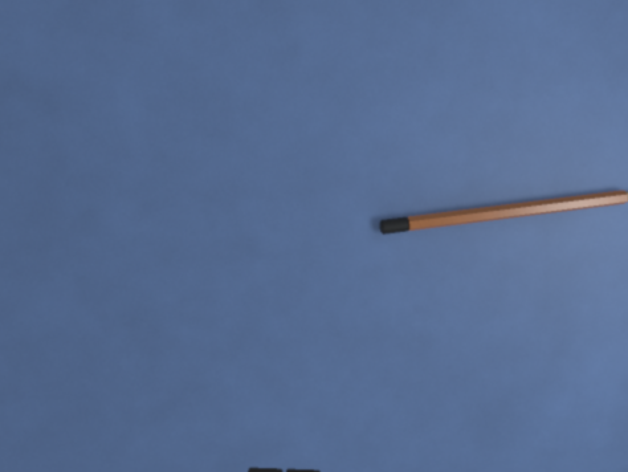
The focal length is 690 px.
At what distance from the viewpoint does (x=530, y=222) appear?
1.202 ft

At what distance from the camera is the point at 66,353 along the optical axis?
1.145 ft

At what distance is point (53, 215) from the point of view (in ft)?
1.092

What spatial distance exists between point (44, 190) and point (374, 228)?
163mm

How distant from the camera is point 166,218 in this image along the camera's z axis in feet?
1.116

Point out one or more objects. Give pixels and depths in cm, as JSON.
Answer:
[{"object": "pencil", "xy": [505, 211], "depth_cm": 35.5}]

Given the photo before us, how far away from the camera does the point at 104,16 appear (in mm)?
316

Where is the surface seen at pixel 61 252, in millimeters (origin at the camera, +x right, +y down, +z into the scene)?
(-123, 8, 337)

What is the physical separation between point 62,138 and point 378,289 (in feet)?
0.569

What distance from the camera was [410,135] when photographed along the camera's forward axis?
13.66 inches

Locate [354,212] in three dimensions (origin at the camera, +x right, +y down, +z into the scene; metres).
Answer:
(0.021, -0.012, 0.352)

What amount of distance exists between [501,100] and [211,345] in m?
0.195

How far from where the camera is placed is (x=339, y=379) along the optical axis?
0.372 metres

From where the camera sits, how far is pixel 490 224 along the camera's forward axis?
14.31 inches
